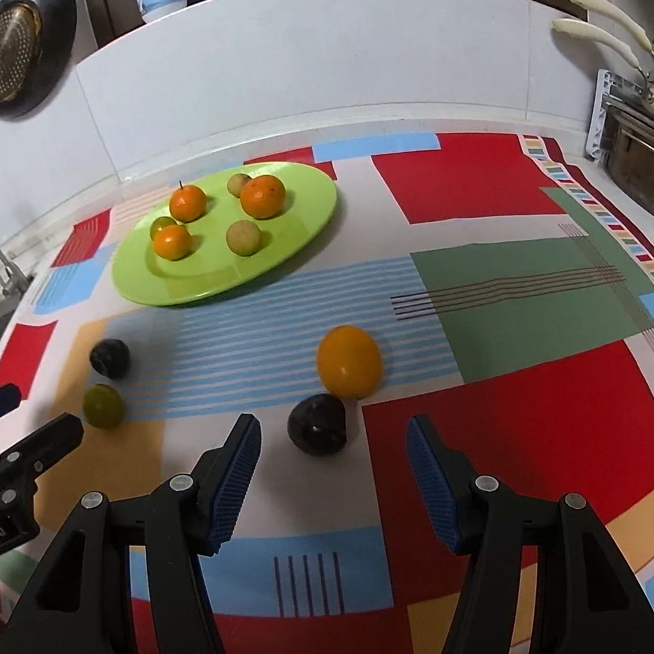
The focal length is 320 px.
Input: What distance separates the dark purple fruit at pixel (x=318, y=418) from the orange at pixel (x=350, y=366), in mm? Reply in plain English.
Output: The actual distance between the dark purple fruit at pixel (x=318, y=418) and the orange at pixel (x=350, y=366) is close to 27 mm.
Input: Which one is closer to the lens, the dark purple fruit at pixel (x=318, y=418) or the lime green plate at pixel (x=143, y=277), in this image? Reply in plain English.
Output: Comparing the dark purple fruit at pixel (x=318, y=418) and the lime green plate at pixel (x=143, y=277), the smaller distance from the camera belongs to the dark purple fruit.
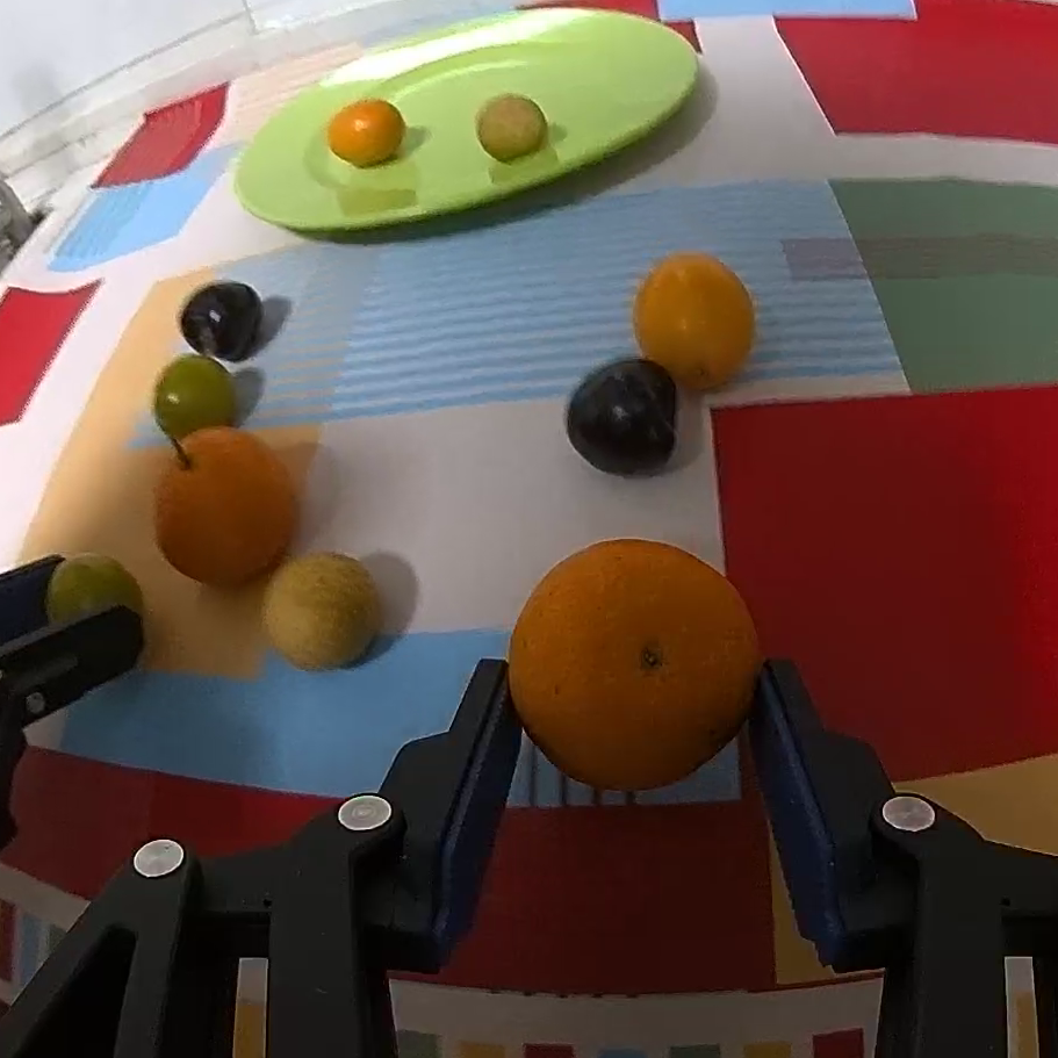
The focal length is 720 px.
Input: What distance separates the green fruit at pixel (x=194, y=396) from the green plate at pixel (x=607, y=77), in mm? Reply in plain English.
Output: The actual distance between the green fruit at pixel (x=194, y=396) and the green plate at pixel (x=607, y=77) is close to 228 mm.
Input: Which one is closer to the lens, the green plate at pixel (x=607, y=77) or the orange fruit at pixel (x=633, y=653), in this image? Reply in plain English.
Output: Comparing the green plate at pixel (x=607, y=77) and the orange fruit at pixel (x=633, y=653), the smaller distance from the camera belongs to the orange fruit.
